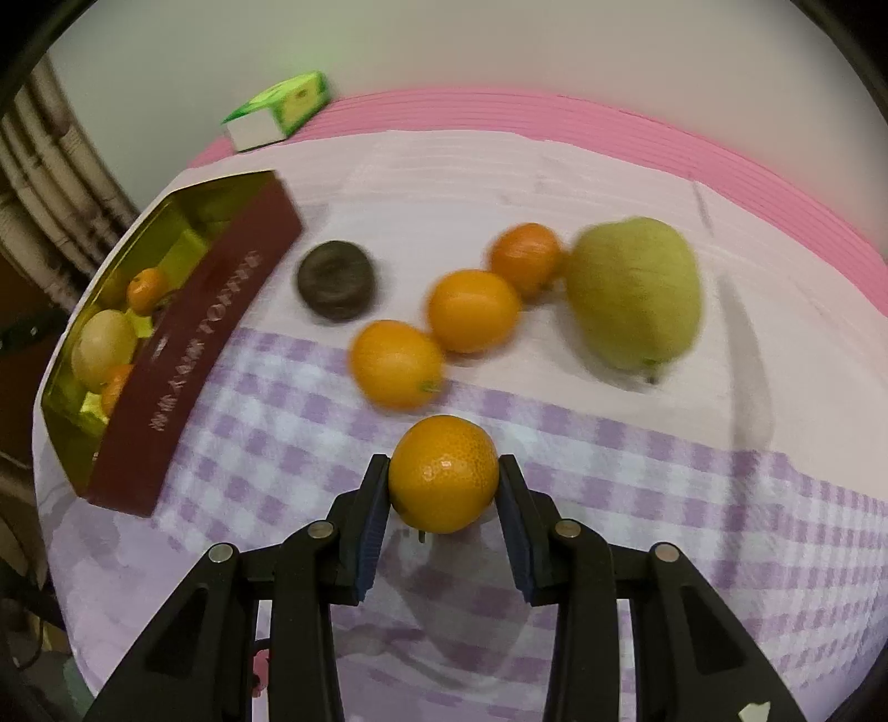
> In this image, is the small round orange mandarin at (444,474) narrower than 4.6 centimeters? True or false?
True.
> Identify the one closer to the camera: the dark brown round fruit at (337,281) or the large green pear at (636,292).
The large green pear is closer.
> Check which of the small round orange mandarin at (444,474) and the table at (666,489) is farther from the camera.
Looks like the table.
